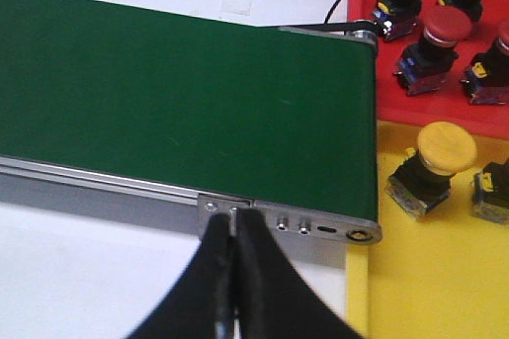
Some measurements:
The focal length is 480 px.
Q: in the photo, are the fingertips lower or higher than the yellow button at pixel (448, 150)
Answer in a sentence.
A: In the photo, the fingertips appear lower than the yellow button at pixel (448, 150).
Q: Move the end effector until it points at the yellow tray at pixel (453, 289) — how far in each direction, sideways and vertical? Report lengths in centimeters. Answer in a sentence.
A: Shift 15.0 centimeters right and 15.7 centimeters down.
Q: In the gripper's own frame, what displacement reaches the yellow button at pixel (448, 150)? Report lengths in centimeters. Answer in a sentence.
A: Move 13.8 centimeters right, 5.9 centimeters down and 18.6 centimeters forward.
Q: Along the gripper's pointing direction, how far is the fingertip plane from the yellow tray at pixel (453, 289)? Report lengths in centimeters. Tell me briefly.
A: Close to 17.2 centimeters.
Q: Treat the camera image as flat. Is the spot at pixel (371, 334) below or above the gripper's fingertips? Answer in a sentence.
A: The spot at pixel (371, 334) appears below the gripper's fingertips in the camera image.
